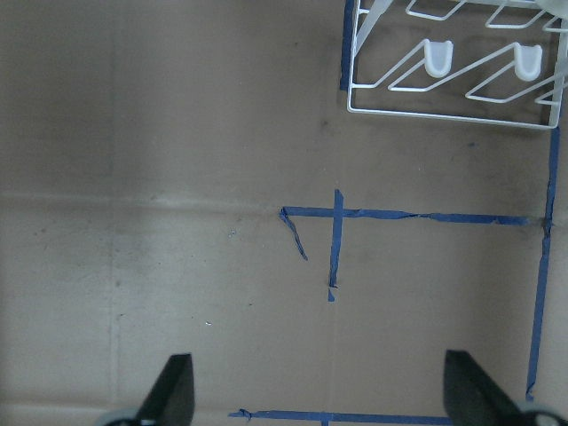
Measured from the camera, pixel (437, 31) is 44.9 cm away.
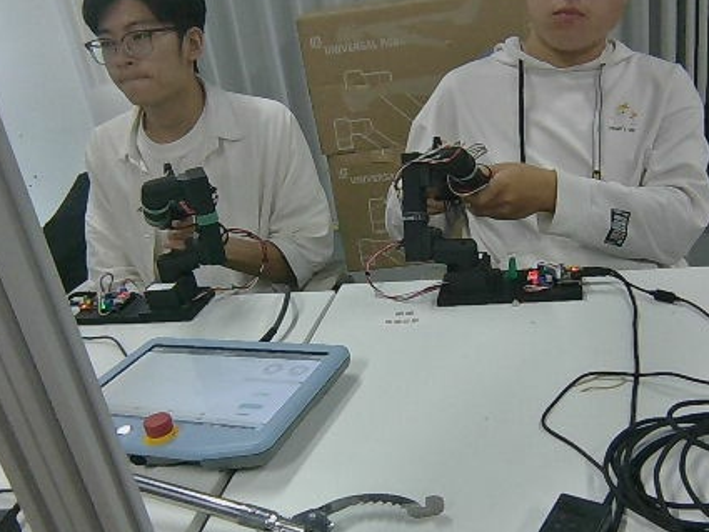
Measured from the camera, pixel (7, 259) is 39.4 cm away.
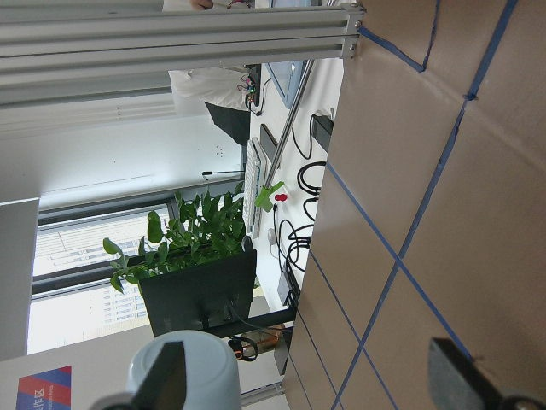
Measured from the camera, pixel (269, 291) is 158.8 cm away.
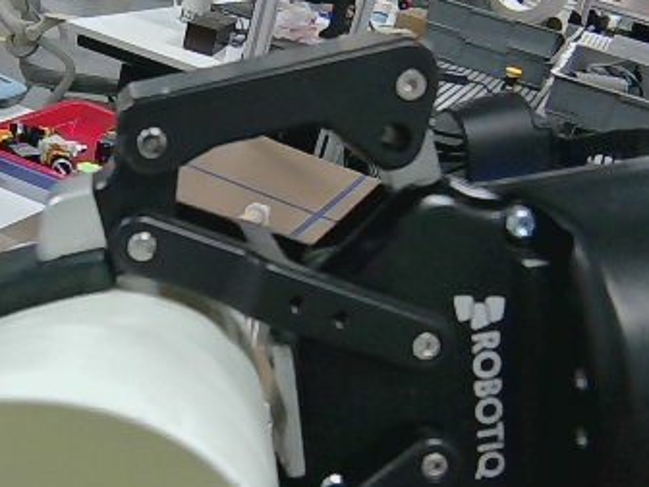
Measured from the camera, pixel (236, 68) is 16.6 cm away.
